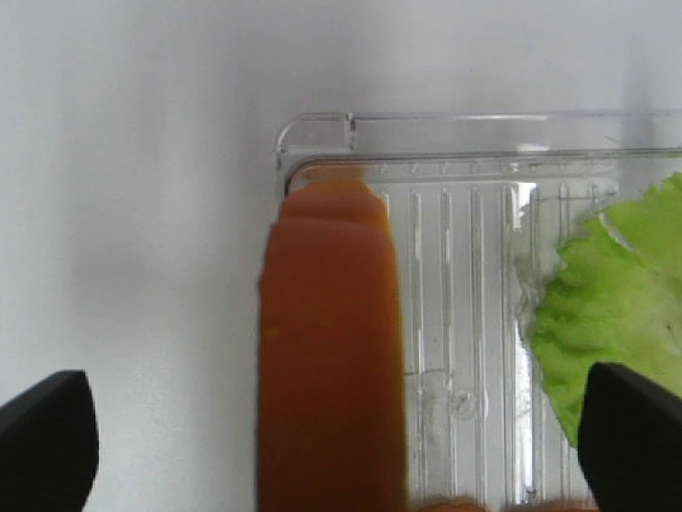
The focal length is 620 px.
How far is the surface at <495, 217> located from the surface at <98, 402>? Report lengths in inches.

5.8in

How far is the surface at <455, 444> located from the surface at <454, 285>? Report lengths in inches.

2.2in

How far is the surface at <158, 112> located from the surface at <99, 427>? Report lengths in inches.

4.0in

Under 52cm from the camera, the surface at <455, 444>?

yes

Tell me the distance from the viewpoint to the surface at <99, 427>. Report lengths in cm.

20.2cm

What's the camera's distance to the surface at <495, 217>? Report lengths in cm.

22.2cm

